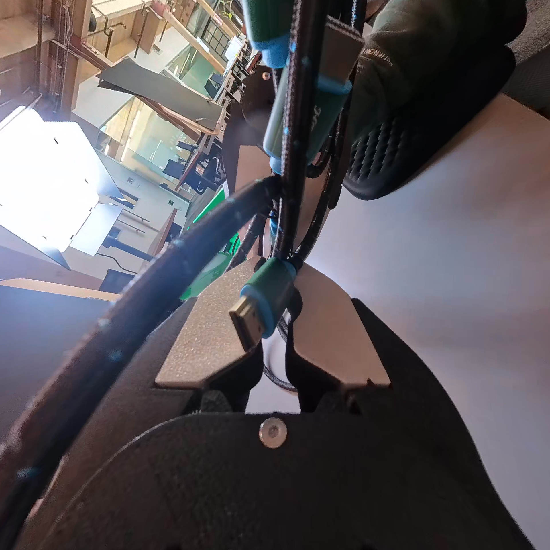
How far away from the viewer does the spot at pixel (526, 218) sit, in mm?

roughly 167 mm

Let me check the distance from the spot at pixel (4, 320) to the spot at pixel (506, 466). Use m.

roughly 0.623 m

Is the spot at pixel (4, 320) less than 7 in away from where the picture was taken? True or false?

false

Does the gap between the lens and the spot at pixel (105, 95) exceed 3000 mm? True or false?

true

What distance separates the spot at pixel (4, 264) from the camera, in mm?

roughly 3270 mm

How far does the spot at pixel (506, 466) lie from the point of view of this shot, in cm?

roughly 12.9 cm

